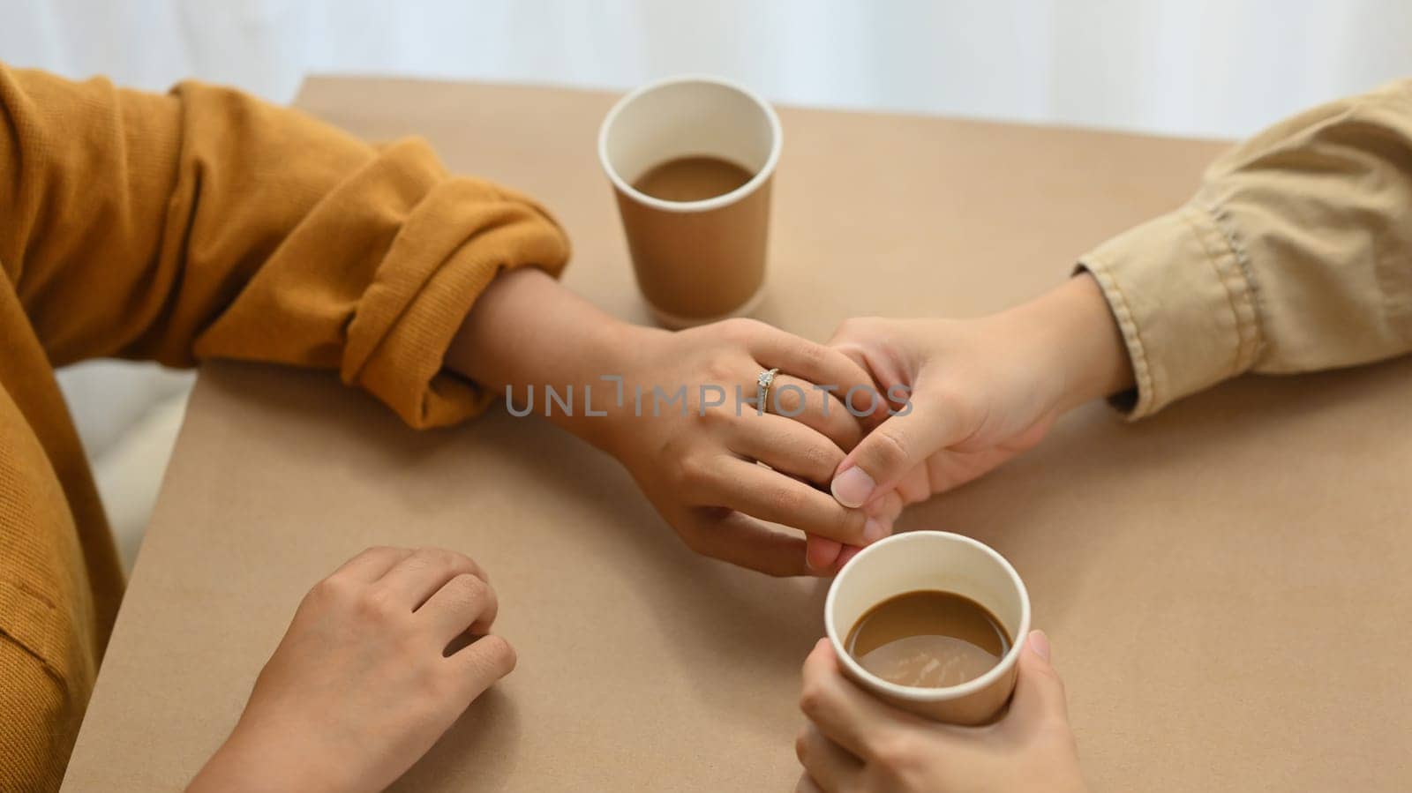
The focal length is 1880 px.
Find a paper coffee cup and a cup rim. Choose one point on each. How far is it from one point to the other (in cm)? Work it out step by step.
Paper coffee cup: at (695, 232), depth ~ 83.9 cm
Cup rim: at (918, 689), depth ~ 67.9 cm
Gap in the image plane ~ 19.7 cm
Depth gap = 83.9 - 67.9 = 16.0 cm
Straight-line distance = sqrt(gap in the image plane**2 + depth gap**2) = sqrt(19.7**2 + 16.0**2) = 25.4 cm
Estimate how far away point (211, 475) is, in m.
0.851
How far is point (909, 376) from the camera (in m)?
0.810
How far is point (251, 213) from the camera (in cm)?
86.8
